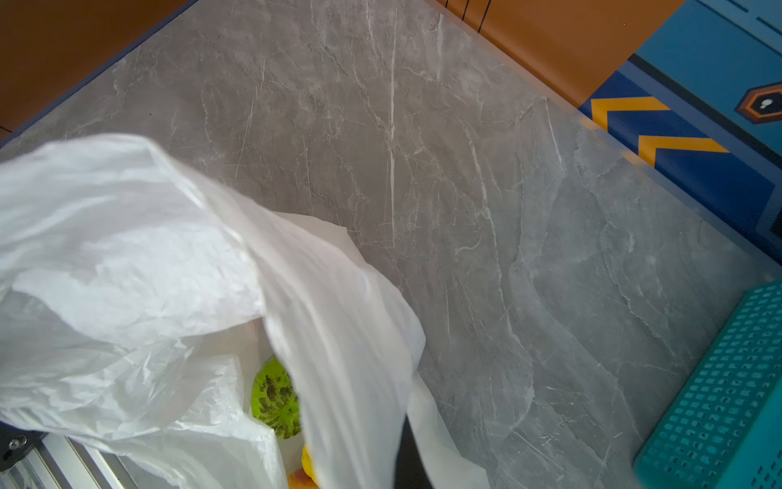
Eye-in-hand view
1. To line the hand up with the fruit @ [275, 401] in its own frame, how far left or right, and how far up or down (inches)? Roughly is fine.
left 4 inches; down 7 inches
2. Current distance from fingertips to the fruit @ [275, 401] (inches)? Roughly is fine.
9 inches
